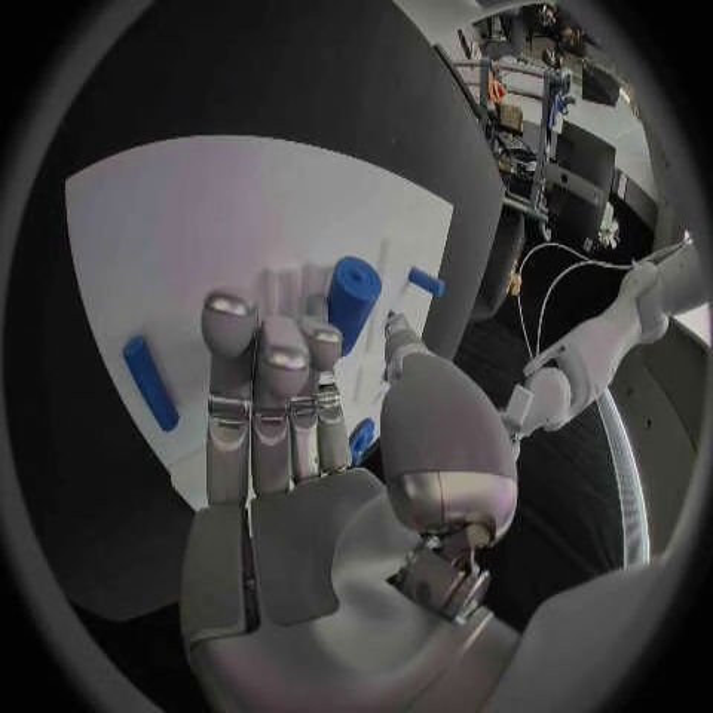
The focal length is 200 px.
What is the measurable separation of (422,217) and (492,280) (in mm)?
1257

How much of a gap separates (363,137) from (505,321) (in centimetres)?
318.1

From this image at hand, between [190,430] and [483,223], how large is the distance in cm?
59.0

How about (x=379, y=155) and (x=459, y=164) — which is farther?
(x=459, y=164)

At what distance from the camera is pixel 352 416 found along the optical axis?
287mm

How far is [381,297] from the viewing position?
8.17 inches

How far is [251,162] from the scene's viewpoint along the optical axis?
0.084m

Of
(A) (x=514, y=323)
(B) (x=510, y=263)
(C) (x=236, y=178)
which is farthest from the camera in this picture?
(A) (x=514, y=323)

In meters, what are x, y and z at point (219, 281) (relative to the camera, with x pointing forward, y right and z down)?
(0.102, -0.079, -0.036)

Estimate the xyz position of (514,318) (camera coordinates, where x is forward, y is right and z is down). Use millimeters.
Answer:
(2233, 2321, -412)

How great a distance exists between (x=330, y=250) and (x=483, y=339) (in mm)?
2513

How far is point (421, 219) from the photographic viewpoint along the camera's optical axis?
204 millimetres

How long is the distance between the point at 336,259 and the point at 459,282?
1.210 ft

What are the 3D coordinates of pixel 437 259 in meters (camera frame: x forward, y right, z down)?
(0.272, 0.132, -0.116)

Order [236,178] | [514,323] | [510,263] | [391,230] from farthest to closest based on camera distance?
1. [514,323]
2. [510,263]
3. [391,230]
4. [236,178]

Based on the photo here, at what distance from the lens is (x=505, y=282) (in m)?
1.072

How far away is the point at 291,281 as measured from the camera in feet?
0.440

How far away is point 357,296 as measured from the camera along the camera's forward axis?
0.125 meters

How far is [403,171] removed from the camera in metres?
0.162

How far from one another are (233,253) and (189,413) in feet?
0.322

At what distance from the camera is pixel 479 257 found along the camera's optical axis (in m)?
0.446

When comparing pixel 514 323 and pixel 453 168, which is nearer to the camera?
pixel 453 168
